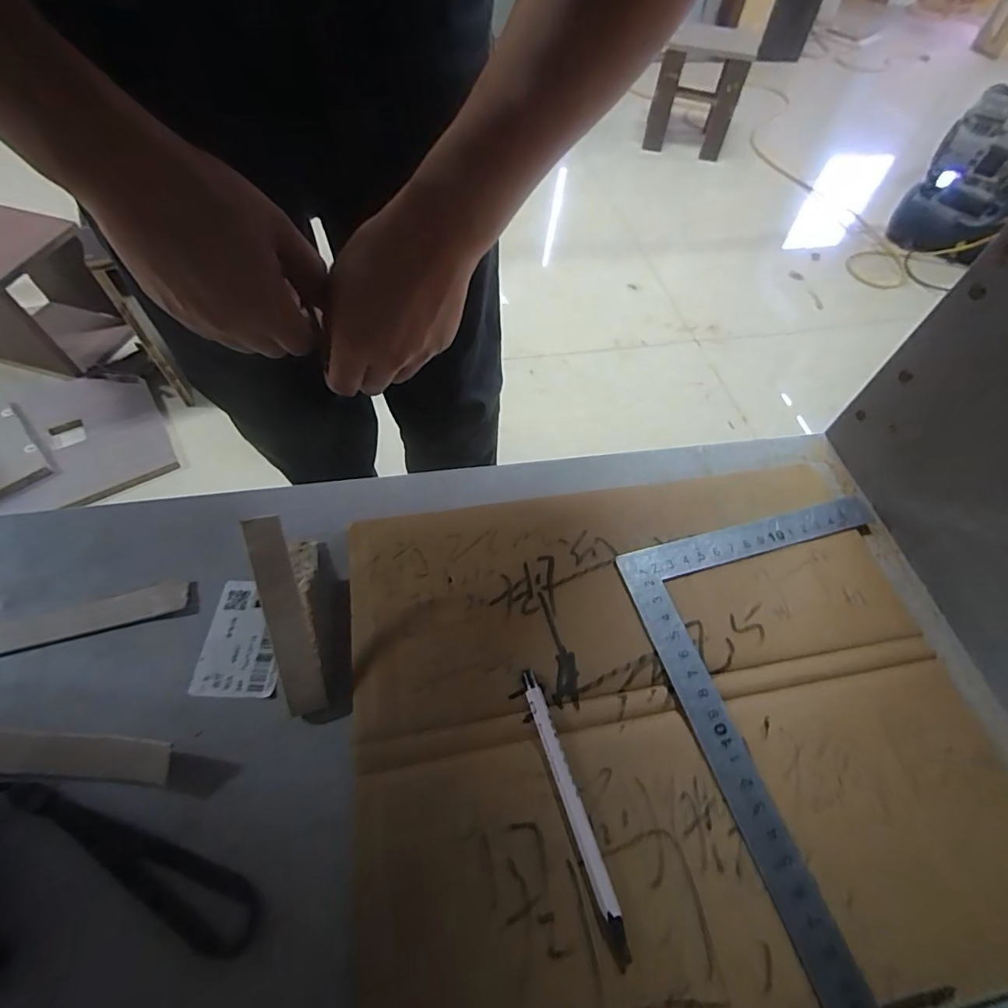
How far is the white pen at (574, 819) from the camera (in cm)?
21.7
